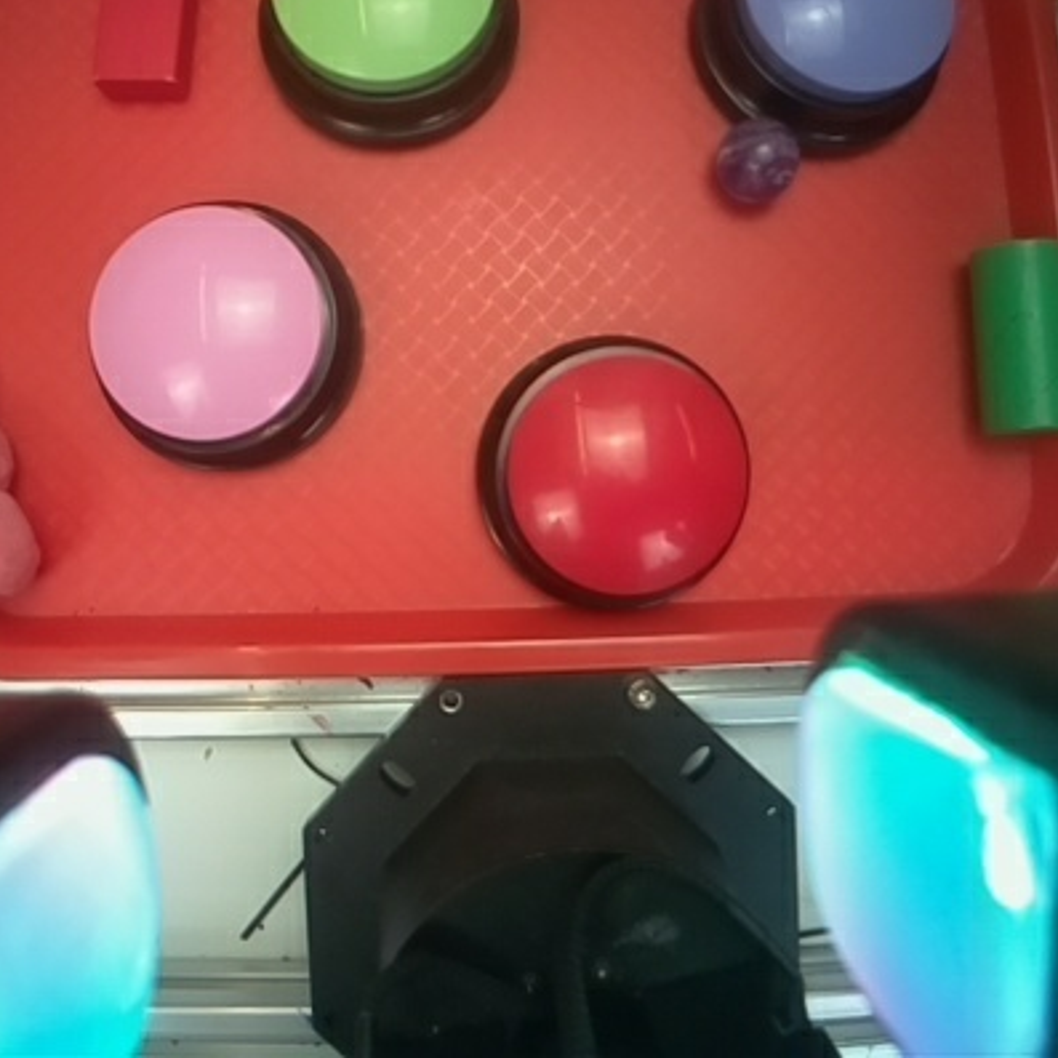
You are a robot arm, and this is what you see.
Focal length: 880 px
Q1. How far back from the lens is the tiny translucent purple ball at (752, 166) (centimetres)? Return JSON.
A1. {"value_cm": 28.3}

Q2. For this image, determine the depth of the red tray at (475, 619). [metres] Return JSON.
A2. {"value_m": 0.291}

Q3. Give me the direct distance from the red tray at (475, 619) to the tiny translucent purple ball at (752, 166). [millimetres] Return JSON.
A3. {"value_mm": 174}

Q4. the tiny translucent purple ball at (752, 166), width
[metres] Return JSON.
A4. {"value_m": 0.029}

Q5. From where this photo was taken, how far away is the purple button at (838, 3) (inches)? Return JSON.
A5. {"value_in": 10.7}

